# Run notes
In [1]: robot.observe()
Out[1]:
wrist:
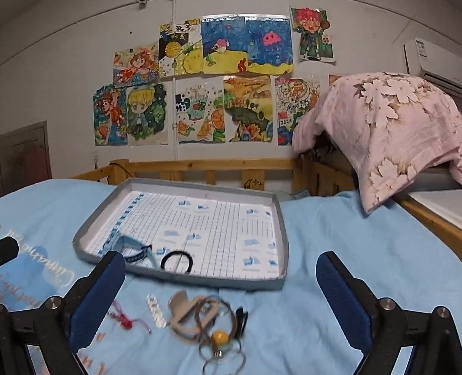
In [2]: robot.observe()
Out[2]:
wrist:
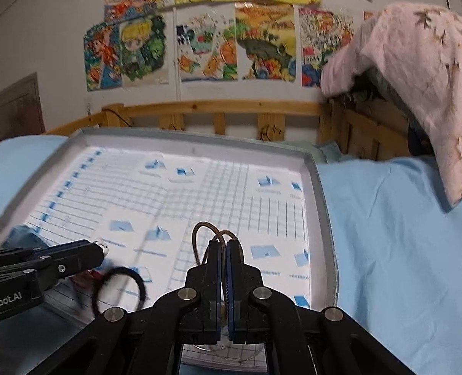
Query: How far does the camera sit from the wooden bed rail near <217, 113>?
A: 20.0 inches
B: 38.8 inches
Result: B
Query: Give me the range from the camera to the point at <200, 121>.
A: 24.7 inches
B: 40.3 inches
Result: B
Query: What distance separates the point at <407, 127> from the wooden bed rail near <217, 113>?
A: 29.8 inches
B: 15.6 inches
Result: A
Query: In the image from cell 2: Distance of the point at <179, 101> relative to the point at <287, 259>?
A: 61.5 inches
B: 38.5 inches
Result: B
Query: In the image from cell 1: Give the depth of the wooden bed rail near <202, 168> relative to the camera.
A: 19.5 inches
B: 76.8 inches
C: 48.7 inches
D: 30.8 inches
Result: C
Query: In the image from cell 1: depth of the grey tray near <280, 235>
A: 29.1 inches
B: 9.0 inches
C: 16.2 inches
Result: C
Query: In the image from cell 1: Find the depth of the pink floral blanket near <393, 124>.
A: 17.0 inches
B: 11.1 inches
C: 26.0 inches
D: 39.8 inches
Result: A
